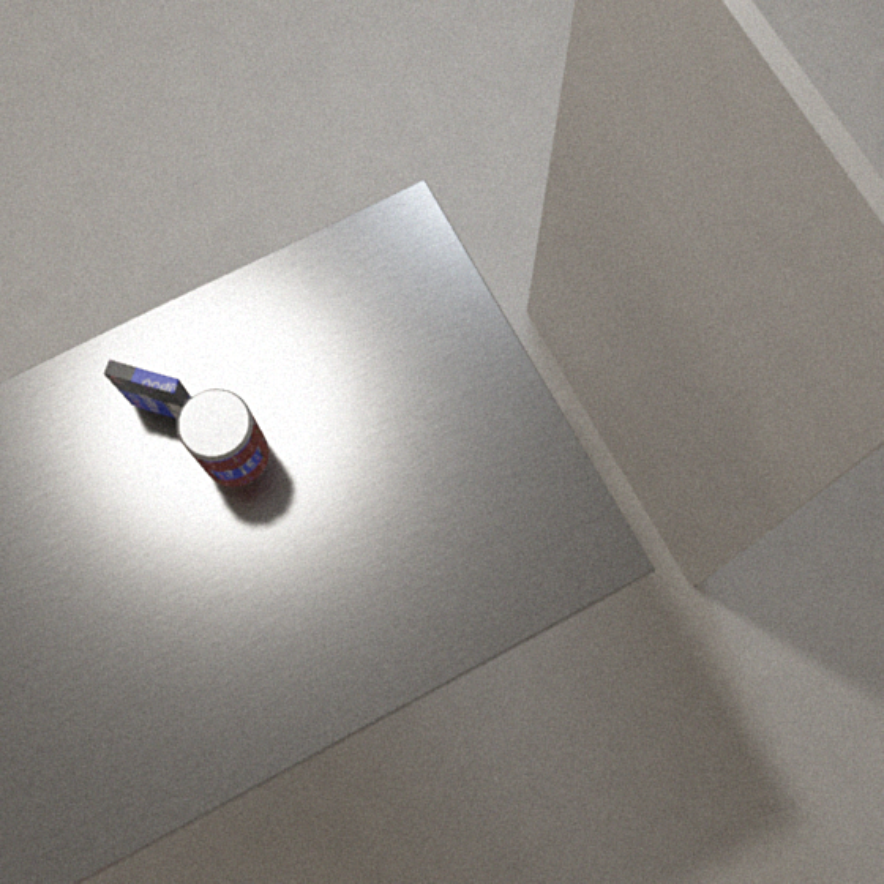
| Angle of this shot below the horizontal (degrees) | 73 |
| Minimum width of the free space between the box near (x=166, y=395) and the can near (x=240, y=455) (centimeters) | 1.8 |
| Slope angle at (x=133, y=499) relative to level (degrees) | 0 |
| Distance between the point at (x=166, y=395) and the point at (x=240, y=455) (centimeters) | 10.2 |
